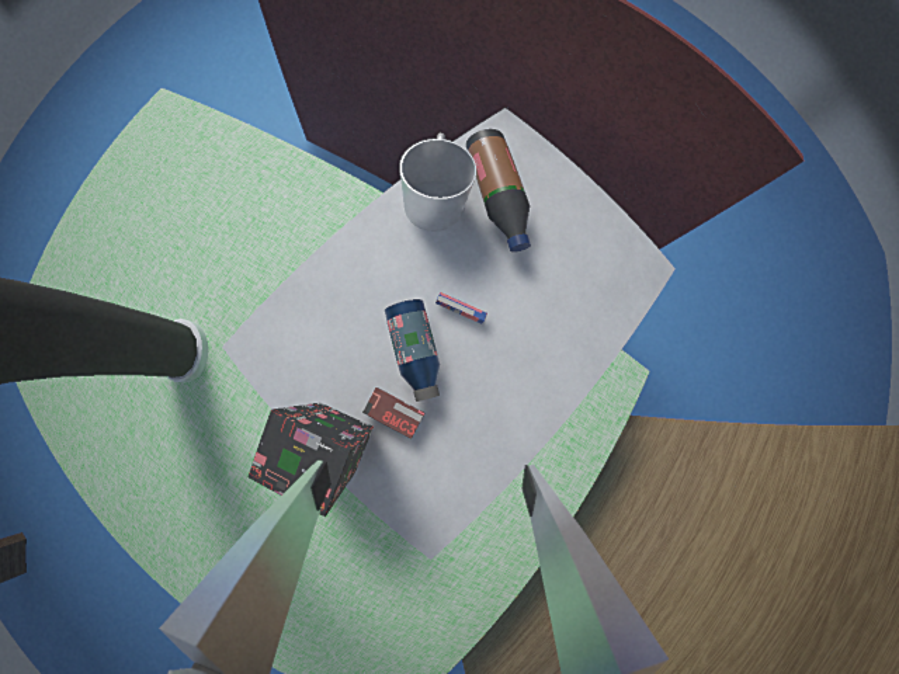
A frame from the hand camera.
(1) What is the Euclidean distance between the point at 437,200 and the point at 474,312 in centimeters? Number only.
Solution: 14.6
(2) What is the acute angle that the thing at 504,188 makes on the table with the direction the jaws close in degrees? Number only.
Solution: 77
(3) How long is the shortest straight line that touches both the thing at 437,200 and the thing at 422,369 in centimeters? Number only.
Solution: 10.7
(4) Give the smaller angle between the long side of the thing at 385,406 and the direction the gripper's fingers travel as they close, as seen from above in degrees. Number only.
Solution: 27
